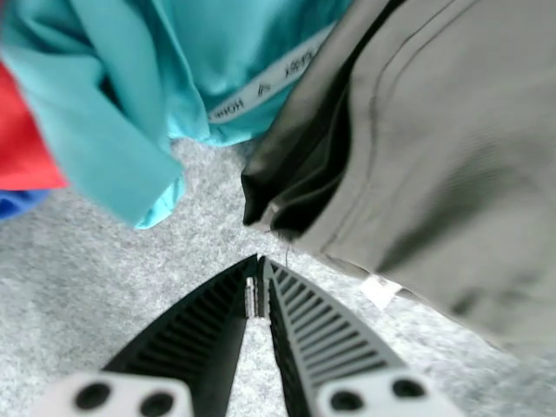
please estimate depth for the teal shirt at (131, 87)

11.9 centimetres

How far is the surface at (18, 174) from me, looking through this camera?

14.9 centimetres

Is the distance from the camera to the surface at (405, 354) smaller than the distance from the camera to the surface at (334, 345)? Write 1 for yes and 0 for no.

0

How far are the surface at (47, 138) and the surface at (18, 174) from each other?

5.0 centimetres

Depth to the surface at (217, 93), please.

15.8 centimetres

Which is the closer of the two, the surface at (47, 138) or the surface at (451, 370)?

the surface at (47, 138)

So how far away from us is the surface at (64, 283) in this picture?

20.5 centimetres

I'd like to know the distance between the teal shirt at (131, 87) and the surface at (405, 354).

19.4 centimetres

